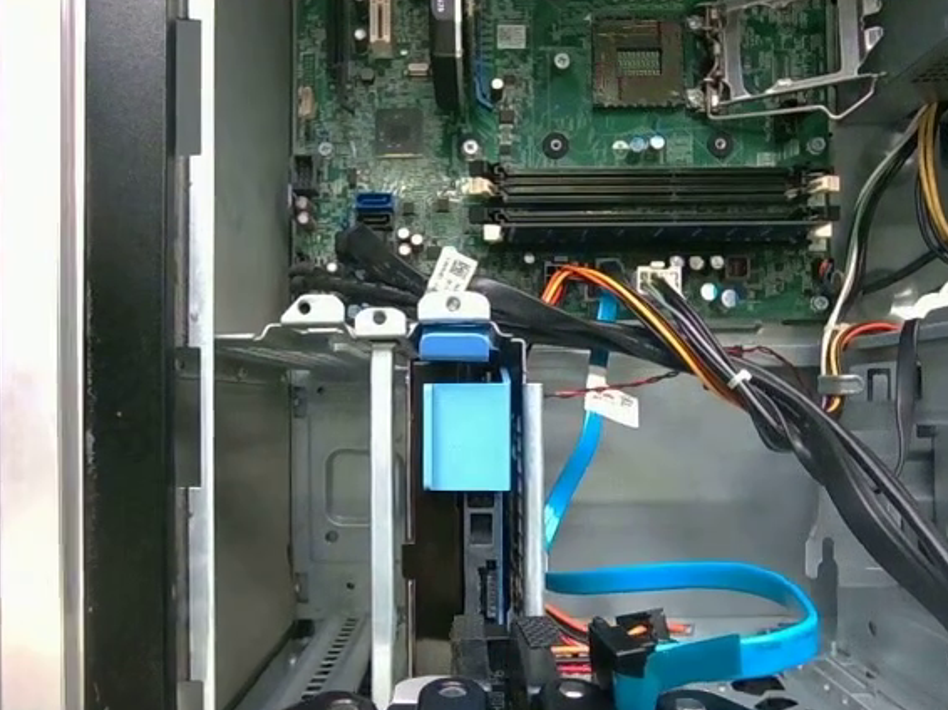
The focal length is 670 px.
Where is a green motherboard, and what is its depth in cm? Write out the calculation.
Position in the image: (587, 69)
Edges: (295, 151), (826, 151)
Span in pixels = 826 - 295 = 531 px
True span ≈ 24.1 cm
Depth = focal length · true span / span in pixels = 670 · 24.1 / 531 = 30.4 cm
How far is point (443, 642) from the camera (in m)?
0.17
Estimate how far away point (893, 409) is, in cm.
24.3
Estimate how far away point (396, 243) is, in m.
0.30
